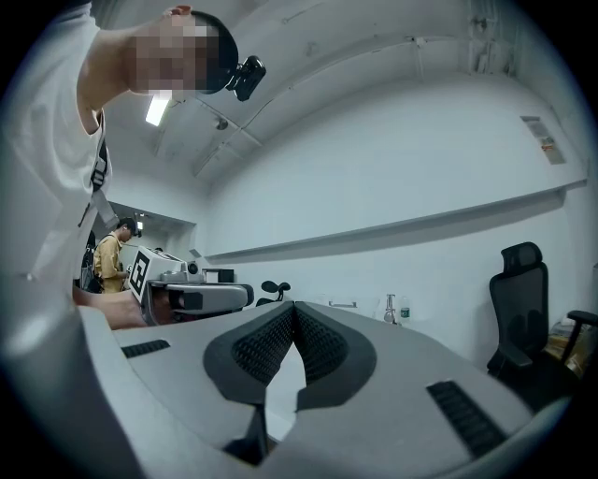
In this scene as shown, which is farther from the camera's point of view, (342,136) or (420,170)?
(342,136)

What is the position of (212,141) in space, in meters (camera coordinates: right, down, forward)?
(-1.414, -1.617, 1.952)

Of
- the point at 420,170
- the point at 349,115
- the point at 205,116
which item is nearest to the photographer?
the point at 420,170

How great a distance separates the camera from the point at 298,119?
155.2 centimetres

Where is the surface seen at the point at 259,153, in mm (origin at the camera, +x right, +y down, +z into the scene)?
(-542, -1240, 1922)

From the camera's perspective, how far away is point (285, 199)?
1.439 metres

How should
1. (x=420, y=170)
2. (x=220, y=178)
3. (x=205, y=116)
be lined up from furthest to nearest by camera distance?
(x=220, y=178) → (x=205, y=116) → (x=420, y=170)

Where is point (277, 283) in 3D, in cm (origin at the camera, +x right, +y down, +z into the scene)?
(-20.3, 51.6, 151.5)

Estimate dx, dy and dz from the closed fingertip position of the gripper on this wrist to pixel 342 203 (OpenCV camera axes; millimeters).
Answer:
(379, -313, 965)

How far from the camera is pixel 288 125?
1652mm

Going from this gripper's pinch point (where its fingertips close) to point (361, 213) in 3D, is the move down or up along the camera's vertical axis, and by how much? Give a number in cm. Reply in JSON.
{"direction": "up", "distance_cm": 21.8}

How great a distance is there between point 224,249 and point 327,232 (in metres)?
1.632

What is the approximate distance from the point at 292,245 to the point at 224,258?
1.430 metres

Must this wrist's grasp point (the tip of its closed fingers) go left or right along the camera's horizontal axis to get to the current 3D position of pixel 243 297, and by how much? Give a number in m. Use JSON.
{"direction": "left", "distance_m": 0.054}

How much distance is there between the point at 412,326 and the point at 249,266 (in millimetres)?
1832

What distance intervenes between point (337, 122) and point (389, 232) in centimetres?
121.9

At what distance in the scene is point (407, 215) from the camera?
0.775m

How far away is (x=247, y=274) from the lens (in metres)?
1.837

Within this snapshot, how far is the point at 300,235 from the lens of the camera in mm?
1256

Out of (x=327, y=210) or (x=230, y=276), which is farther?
(x=230, y=276)

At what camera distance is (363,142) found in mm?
1029

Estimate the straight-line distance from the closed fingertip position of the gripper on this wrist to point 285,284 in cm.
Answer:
112.5

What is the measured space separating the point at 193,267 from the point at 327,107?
6.624 feet

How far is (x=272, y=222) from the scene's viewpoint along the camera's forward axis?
58.83 inches

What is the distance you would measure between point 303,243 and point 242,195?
1220 millimetres

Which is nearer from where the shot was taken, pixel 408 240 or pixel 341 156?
pixel 408 240

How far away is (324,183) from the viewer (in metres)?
1.197
